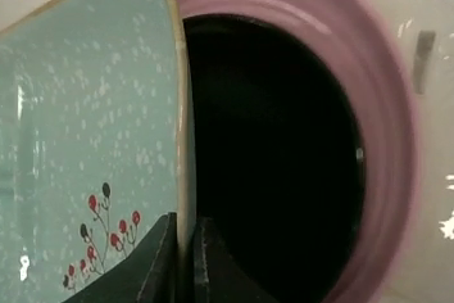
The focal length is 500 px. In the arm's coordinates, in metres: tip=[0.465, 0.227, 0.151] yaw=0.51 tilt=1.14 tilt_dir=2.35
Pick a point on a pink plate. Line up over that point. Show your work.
Pink plate: pixel (381, 129)
Where the gripper would land: (186, 230)
Gap right in the picture ≈ 0.043 m
Gap up in the picture ≈ 0.046 m
Picture right, in the arm's axes = (cos(yaw), sin(yaw)) = (cos(0.51), sin(0.51)) = (0.873, 0.488)
Picture up, in the arm's axes = (-sin(yaw), cos(yaw)) = (-0.488, 0.873)
Move = gap right × picture right + gap up × picture up = 0.043 × (0.873, 0.488) + 0.046 × (-0.488, 0.873) = (0.015, 0.061) m
Goal = tip + move = (0.465, 0.227) + (0.015, 0.061) = (0.480, 0.288) m
Length of the move = √(0.015² + 0.061²) = 0.063 m
Lined up before moving (within 0.02 m)? 0.063 ≥ 0.02, so no
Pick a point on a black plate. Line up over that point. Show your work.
Black plate: pixel (272, 153)
Where the gripper would land: (186, 230)
Gap right in the picture ≈ -0.002 m
Gap up in the picture ≈ 0.039 m
Picture right, in the arm's axes = (cos(yaw), sin(yaw)) = (cos(0.51), sin(0.51)) = (0.873, 0.488)
Picture up, in the arm's axes = (-sin(yaw), cos(yaw)) = (-0.488, 0.873)
Move = gap right × picture right + gap up × picture up = -0.002 × (0.873, 0.488) + 0.039 × (-0.488, 0.873) = (-0.021, 0.033) m
Goal = tip + move = (0.465, 0.227) + (-0.021, 0.033) = (0.444, 0.260) m
Length of the move = √((-0.021)² + 0.033²) = 0.039 m
Lined up before moving (within 0.02 m)? 0.039 ≥ 0.02, so no
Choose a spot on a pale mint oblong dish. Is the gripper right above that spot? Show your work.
Pale mint oblong dish: pixel (68, 141)
Where the gripper would land: (186, 230)
Gap right in the picture ≈ -0.074 m
Gap up in the picture ≈ 0.041 m
Picture right, in the arm's axes = (cos(yaw), sin(yaw)) = (cos(0.51), sin(0.51)) = (0.873, 0.488)
Picture up, in the arm's axes = (-sin(yaw), cos(yaw)) = (-0.488, 0.873)
Move = gap right × picture right + gap up × picture up = -0.074 × (0.873, 0.488) + 0.041 × (-0.488, 0.873) = (-0.085, 0.000) m
Goal = tip + move = (0.465, 0.227) + (-0.085, 0.000) = (0.380, 0.227) m
Length of the move = √((-0.085)² + 0.000²) = 0.085 m
Lined up (within 0.02 m)? 0.085 ≥ 0.02, so no
